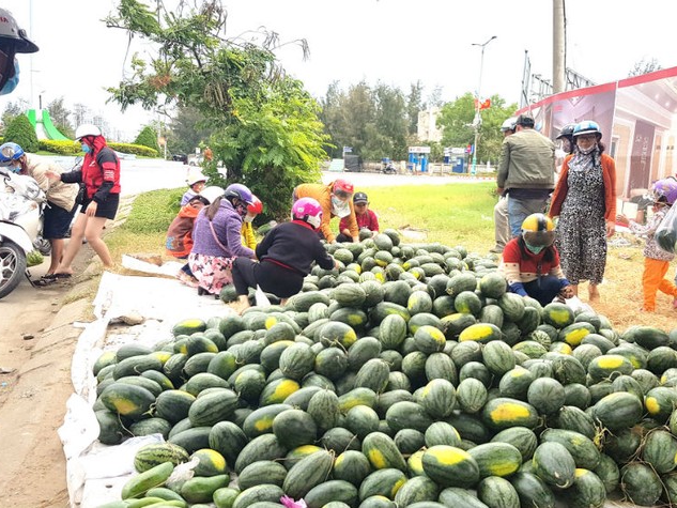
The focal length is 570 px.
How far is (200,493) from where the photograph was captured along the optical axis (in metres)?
2.60

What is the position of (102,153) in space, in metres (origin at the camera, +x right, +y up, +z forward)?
(-3.11, 1.33, 7.63)

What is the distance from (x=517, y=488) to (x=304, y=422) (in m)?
1.00

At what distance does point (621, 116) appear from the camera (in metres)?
12.1

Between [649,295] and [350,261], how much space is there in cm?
343

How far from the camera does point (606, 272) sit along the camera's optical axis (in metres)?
8.52

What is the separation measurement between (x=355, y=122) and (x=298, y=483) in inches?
2150

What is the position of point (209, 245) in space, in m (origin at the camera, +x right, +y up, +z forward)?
(-1.51, 0.10, 6.71)

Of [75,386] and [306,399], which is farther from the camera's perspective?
[75,386]

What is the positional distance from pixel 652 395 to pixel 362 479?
151cm

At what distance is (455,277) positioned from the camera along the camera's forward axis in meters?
3.86

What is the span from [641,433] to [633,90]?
11.1 meters

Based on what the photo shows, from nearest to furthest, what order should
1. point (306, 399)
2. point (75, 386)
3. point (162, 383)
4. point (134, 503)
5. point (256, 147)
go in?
point (134, 503)
point (306, 399)
point (162, 383)
point (75, 386)
point (256, 147)

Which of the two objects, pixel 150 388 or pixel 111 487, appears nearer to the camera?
pixel 111 487

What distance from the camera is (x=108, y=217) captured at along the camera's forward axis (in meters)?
7.79

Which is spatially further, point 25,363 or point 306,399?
point 25,363

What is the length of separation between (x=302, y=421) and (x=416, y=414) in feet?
1.84

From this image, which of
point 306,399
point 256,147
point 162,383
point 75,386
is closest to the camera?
point 306,399

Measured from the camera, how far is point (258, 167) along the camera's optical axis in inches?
430

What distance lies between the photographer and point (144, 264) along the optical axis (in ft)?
26.2

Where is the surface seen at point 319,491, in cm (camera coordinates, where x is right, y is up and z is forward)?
(-8, -102, 245)

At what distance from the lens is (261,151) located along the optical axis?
1054cm

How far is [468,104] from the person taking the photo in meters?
59.2
